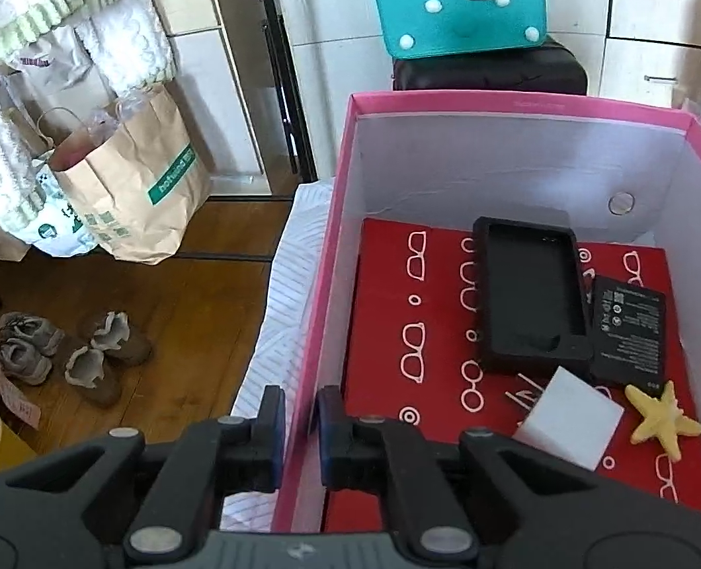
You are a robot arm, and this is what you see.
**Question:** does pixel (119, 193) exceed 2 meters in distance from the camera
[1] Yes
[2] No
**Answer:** [2] No

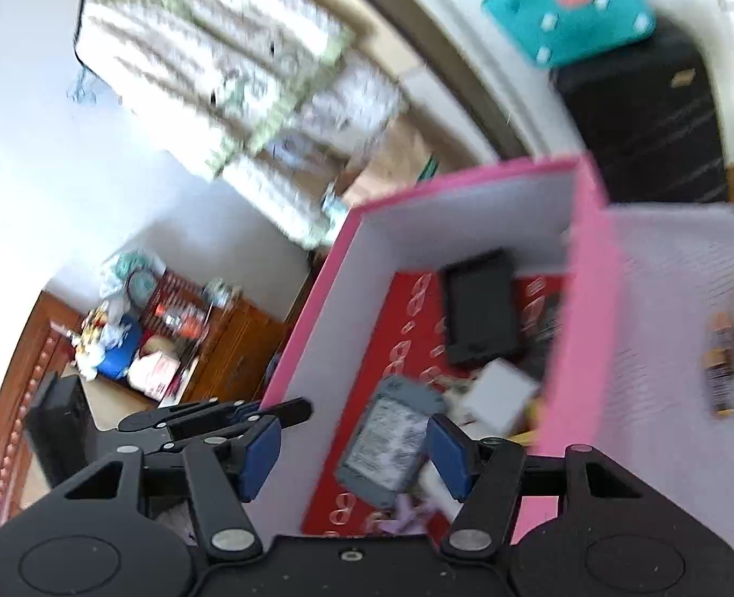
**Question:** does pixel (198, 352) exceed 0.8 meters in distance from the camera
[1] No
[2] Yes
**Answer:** [2] Yes

